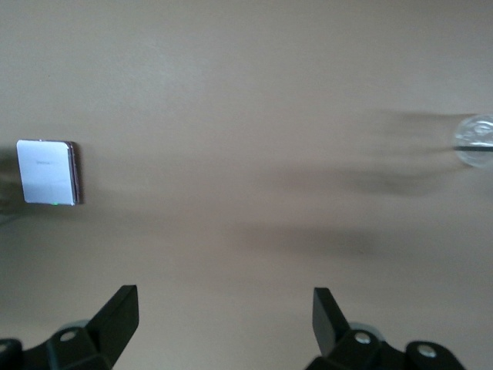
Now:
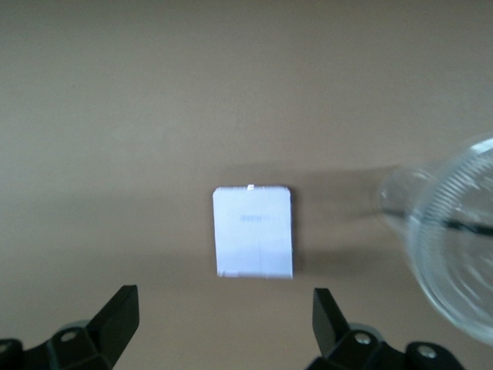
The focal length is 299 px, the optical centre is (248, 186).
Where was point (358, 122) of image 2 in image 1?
[451, 76]
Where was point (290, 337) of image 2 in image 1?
[367, 240]
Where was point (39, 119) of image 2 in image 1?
[174, 40]
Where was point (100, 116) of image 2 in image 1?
[234, 45]
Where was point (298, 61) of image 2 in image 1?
[415, 19]
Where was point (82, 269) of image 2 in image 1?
[197, 178]
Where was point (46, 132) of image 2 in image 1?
[179, 53]
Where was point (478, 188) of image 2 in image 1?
out of view
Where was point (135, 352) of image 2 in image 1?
[236, 249]
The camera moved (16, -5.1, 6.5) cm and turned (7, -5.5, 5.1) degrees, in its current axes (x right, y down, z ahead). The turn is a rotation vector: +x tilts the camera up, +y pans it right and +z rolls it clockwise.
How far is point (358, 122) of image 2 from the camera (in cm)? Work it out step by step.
Same point in image 1: (451, 76)
Lens distortion: small
Corrected for the turn = (451, 76) rotated by (-7, 5.5, -5.1) degrees = (476, 91)
Shift in x = 476 − 358 = 118 px
Pixels from centre = 476 − 248 = 228 px
Depth = (focal length × move right − pixels from centre × move ahead) ÷ shift = (299 × 16 − 228 × 6.5) ÷ 118 = (4784 − 1482) ÷ 118 = 3302 ÷ 118 = 28.0 cm
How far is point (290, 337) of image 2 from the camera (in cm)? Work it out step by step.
Same point in image 1: (367, 240)
Lens distortion: small
Corrected for the turn = (367, 240) rotated by (-7, 5.5, -5.1) degrees = (412, 269)
Shift in x = 412 − 290 = 122 px
Pixels from centre = 412 − 248 = 164 px
Depth = (focal length × move right − pixels from centre × move ahead) ÷ shift = (299 × 16 − 164 × 6.5) ÷ 122 = (4784 − 1066) ÷ 122 = 3718 ÷ 122 = 30.5 cm
